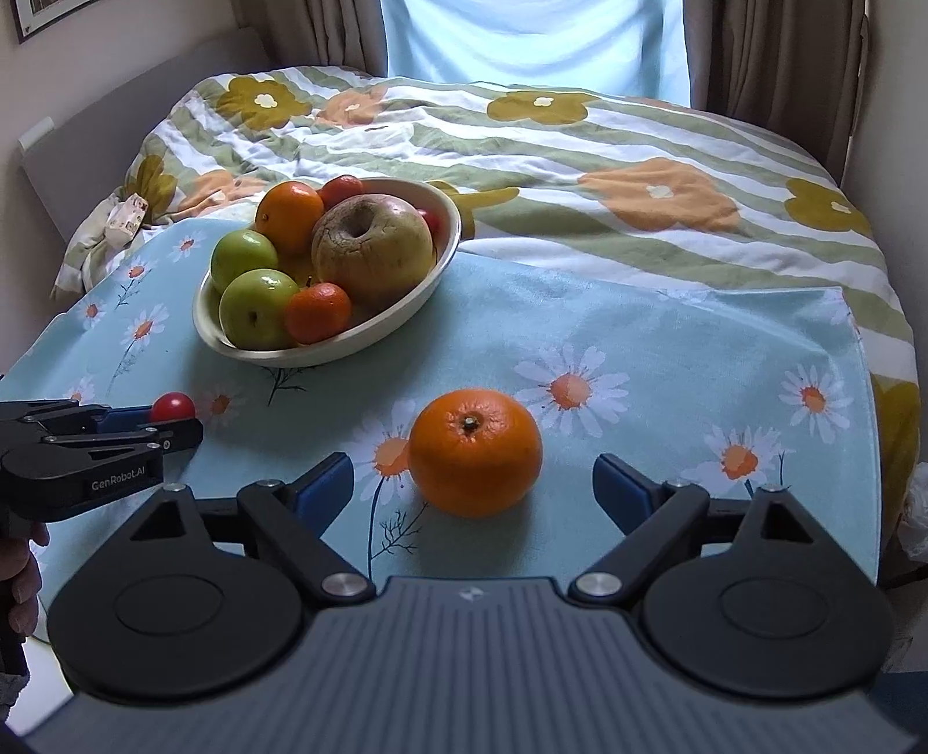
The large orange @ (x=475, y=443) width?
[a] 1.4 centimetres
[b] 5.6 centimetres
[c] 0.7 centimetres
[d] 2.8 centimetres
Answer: b
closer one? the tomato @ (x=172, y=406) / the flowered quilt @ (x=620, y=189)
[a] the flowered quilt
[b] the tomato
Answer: b
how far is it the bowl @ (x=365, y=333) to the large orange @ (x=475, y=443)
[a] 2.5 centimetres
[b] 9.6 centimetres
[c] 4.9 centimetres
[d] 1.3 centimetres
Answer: b
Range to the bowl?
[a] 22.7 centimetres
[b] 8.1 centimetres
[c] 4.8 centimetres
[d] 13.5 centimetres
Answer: a
